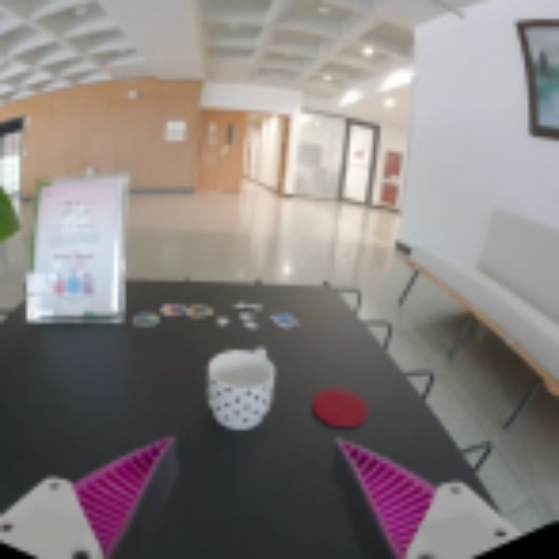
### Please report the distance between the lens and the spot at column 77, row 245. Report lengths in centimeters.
63

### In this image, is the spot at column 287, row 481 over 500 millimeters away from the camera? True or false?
False

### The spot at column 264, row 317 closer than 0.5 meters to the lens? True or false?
False

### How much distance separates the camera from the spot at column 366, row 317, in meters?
1.85

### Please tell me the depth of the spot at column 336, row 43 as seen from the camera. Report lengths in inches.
160

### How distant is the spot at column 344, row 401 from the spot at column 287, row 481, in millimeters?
194

